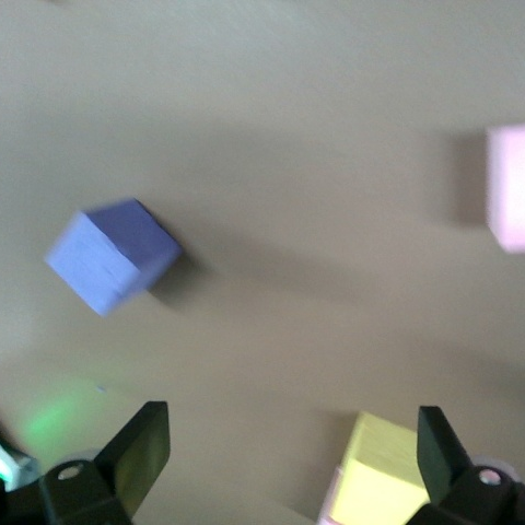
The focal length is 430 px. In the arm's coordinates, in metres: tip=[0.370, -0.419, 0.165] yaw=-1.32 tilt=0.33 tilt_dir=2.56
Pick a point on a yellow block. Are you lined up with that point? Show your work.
Yellow block: pixel (381, 470)
Going straight down, the gripper lands at: (362, 281)
Gap right in the image ≈ 0.025 m
Gap up in the image ≈ -0.125 m
Image right, in the arm's axes = (cos(yaw), sin(yaw)) = (cos(-1.32), sin(-1.32)) = (0.248, -0.969)
Image up, in the arm's axes = (-sin(yaw), cos(yaw)) = (0.969, 0.248)
Move = gap right * image right + gap up * image up = 0.025 * (0.248, -0.969) + (-0.125) * (0.969, 0.248) = (-0.115, -0.055) m
Target = tip + move = (0.370, -0.419) + (-0.115, -0.055) = (0.255, -0.474) m
Length of the move = sqrt((-0.115)^2 + (-0.055)^2) = 0.127 m
Lined up (within 0.02 m)? 0.127 >= 0.02, so no
